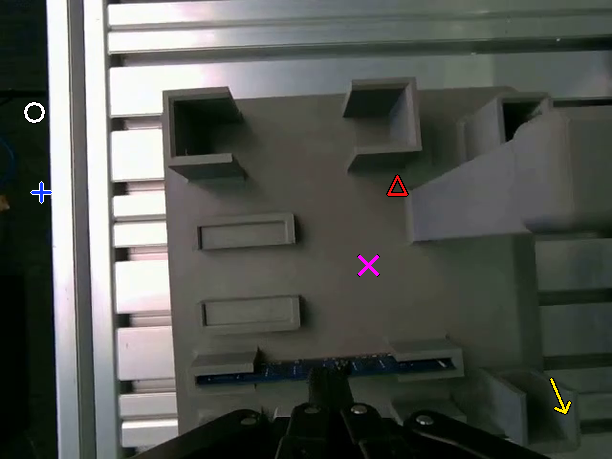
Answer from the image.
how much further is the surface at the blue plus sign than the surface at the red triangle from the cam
~83.2 centimeters

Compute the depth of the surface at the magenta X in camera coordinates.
~22.3 centimeters

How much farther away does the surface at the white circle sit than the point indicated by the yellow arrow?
~87.9 centimeters

